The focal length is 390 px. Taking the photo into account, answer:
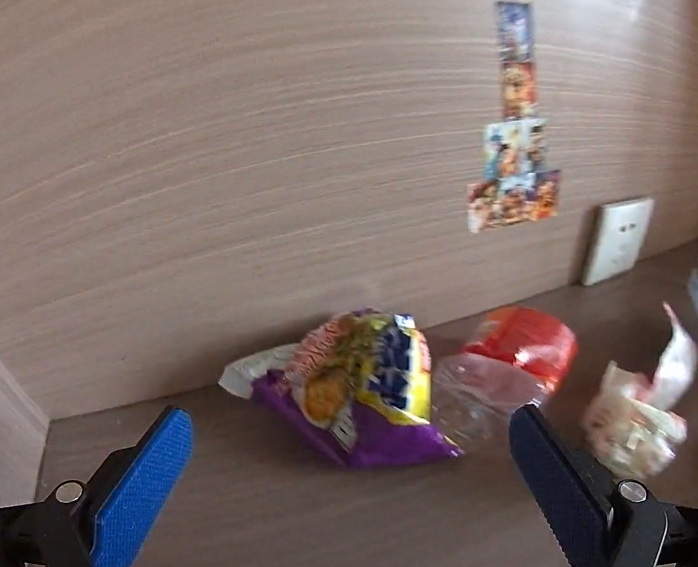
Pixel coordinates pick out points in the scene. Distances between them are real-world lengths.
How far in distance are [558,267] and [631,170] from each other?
0.393 ft

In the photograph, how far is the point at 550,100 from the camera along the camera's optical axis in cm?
22.3

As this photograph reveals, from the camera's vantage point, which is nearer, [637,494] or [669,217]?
[637,494]

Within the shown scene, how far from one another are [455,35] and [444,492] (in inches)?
10.41

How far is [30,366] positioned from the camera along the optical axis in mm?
224

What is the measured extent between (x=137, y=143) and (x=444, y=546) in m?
0.271

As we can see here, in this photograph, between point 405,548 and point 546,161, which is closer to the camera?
point 405,548

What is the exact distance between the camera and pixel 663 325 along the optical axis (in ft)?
0.911

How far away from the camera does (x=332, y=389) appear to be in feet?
0.746

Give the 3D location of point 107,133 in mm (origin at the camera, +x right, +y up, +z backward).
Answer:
(-126, 80, -166)

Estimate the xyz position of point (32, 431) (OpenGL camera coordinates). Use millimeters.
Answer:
(-265, -119, -229)

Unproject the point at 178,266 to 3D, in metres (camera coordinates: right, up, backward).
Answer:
(-0.104, 0.012, -0.223)

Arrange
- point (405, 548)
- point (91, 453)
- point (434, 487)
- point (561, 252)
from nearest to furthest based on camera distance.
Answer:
point (405, 548) → point (434, 487) → point (91, 453) → point (561, 252)

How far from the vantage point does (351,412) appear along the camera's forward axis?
21.7cm

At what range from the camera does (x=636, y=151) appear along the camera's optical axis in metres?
0.268

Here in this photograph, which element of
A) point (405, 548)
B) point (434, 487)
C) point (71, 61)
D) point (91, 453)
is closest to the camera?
point (71, 61)

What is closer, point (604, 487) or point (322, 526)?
point (604, 487)

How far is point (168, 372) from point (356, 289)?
15.4 cm

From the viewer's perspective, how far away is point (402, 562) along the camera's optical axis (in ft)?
0.554

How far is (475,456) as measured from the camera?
21.6 centimetres

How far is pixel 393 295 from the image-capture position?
0.283 meters

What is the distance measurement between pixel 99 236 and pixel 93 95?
0.274 ft

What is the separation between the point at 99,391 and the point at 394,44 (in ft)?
1.044
